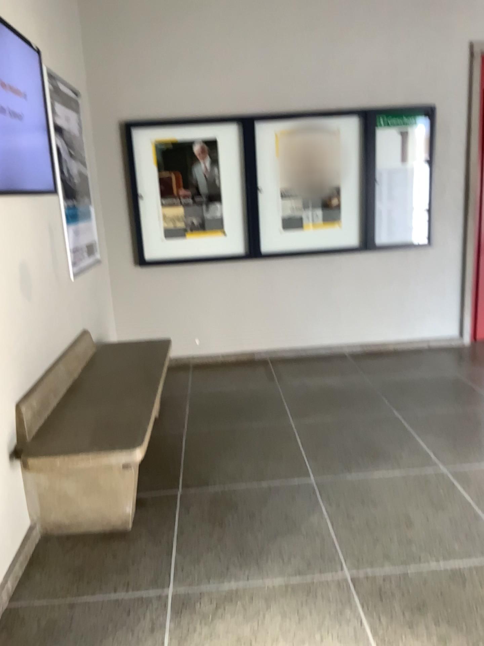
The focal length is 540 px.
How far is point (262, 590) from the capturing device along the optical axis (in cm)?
203

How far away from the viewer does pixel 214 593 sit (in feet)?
6.65

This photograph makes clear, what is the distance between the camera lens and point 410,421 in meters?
3.38

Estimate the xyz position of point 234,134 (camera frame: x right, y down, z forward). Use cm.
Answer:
(-7, -149, 430)

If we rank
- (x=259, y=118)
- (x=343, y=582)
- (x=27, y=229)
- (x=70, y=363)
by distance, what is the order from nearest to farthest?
(x=343, y=582) → (x=27, y=229) → (x=70, y=363) → (x=259, y=118)

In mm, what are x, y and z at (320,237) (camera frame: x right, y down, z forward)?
(645, -701, 4535)

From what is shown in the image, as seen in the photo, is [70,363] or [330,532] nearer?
[330,532]

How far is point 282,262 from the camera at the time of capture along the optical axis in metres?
4.58

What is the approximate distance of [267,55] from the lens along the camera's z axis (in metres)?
4.19

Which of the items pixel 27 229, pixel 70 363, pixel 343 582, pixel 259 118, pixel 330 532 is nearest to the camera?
pixel 343 582

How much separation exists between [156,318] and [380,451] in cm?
231

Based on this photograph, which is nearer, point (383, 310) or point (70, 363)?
point (70, 363)

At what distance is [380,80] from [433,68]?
428 mm

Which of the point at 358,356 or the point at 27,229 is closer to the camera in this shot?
the point at 27,229

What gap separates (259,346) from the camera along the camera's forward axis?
4.73m

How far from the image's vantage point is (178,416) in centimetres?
362

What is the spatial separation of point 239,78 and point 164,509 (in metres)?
3.25

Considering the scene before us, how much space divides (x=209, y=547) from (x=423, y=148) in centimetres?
355

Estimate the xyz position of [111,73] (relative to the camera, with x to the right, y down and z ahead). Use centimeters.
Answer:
(-101, -190, 415)

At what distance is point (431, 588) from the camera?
2008 millimetres

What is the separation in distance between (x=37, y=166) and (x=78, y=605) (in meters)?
1.90

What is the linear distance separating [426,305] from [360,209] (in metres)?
1.03

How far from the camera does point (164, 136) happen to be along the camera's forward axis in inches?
168
